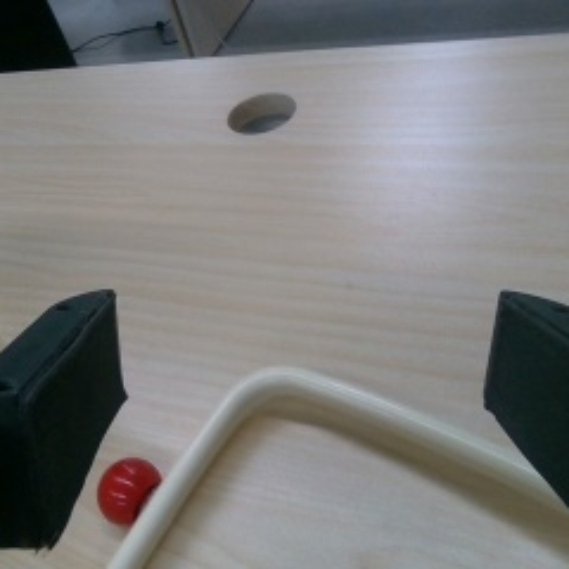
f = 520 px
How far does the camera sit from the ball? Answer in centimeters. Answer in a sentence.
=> The camera is separated from the ball by 19.5 cm.
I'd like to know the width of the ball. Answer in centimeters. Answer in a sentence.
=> Side to side, the width of the ball is about 1.9 cm.
